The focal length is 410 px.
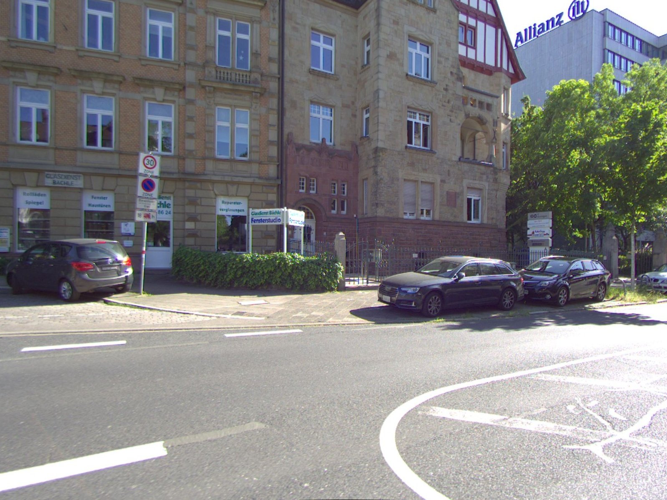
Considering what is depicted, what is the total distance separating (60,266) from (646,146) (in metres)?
19.4

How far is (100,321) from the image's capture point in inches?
325

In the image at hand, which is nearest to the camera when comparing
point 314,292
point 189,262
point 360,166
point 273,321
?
point 273,321

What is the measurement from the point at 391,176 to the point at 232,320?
13.4m

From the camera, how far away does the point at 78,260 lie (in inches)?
441

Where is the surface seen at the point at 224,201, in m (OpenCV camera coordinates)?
(-4.94, -2.10, 18.97)

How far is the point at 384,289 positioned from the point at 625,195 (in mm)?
12550

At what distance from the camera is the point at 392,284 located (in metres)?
10.7

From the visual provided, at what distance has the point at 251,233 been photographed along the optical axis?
19.1m

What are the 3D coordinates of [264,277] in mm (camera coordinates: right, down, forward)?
(-2273, 872, 13742)

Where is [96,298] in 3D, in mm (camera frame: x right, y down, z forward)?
(-6256, 1248, 11102)

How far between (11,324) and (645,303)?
1714cm

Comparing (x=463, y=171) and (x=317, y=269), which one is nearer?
(x=317, y=269)

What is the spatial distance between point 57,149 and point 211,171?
233 inches

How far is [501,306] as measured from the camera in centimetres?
1163

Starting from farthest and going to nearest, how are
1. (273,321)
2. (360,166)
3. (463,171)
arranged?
1. (463,171)
2. (360,166)
3. (273,321)

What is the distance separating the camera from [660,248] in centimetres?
2563

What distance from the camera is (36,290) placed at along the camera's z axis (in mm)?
11809

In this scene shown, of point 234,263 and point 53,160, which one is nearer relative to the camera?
point 234,263

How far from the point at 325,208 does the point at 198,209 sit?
5.95 metres

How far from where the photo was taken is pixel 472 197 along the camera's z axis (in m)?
23.7

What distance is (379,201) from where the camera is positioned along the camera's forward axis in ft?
65.2
